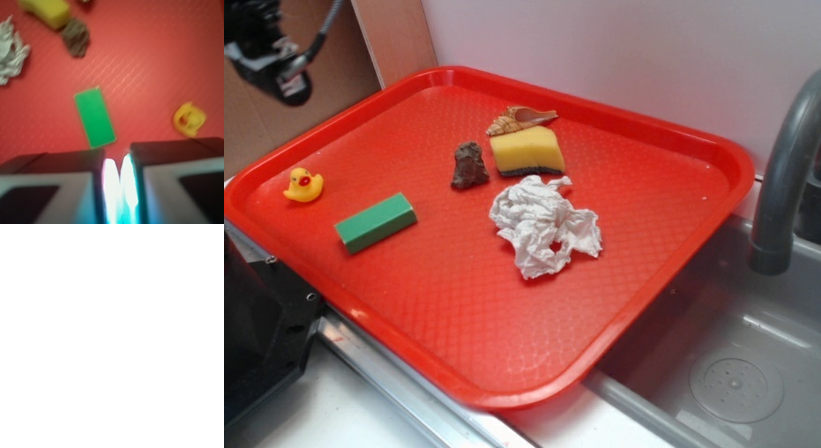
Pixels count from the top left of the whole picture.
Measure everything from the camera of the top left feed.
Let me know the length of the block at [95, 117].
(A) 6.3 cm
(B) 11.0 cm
A
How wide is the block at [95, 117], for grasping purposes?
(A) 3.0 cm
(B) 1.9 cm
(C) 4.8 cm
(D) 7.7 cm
A
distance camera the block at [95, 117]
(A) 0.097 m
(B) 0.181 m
B
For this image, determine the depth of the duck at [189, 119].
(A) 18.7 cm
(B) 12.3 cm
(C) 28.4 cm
A
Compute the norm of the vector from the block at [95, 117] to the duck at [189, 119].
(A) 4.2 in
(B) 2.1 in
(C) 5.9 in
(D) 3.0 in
A
